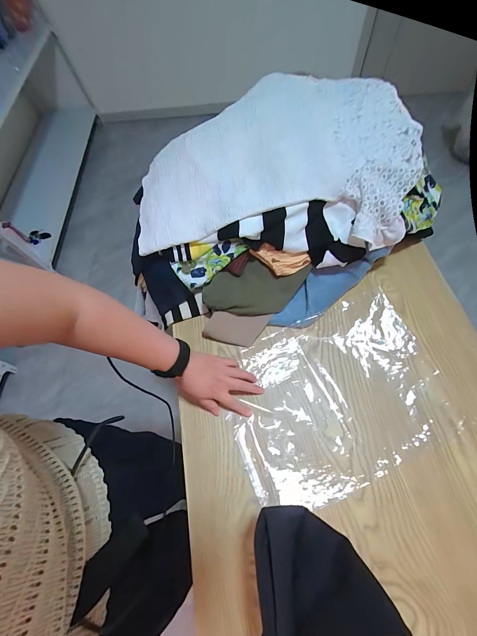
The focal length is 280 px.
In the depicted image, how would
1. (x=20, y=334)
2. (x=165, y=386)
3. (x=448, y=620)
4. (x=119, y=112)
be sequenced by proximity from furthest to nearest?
(x=119, y=112), (x=165, y=386), (x=448, y=620), (x=20, y=334)

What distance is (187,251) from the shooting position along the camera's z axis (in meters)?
0.580

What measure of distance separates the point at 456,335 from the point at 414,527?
1.143ft

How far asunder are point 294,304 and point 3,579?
1.722ft

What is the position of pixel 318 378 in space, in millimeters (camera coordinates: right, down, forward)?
(152, 114, 528)

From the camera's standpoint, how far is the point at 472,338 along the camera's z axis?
545 mm

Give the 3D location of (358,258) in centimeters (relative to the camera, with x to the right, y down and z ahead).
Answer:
(23.9, -11.9, 55.6)

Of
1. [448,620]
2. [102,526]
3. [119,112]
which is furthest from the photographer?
[119,112]

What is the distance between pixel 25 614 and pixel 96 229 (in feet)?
6.390

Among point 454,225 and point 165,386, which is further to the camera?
point 454,225

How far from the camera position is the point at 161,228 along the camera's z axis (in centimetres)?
57.8

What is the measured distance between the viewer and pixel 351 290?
59.3 centimetres

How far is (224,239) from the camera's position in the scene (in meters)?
0.550

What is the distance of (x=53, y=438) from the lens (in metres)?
0.354

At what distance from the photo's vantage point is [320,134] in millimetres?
544

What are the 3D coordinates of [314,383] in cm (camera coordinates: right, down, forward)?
(14.3, 12.3, 52.3)

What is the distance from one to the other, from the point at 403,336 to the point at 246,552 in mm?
453

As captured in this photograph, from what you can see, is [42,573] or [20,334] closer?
[42,573]

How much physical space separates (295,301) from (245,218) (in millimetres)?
197

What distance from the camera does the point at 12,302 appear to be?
257 millimetres

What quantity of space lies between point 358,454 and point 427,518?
12.4 cm

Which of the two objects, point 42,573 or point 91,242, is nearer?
point 42,573

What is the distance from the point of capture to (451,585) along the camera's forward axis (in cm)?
39.1
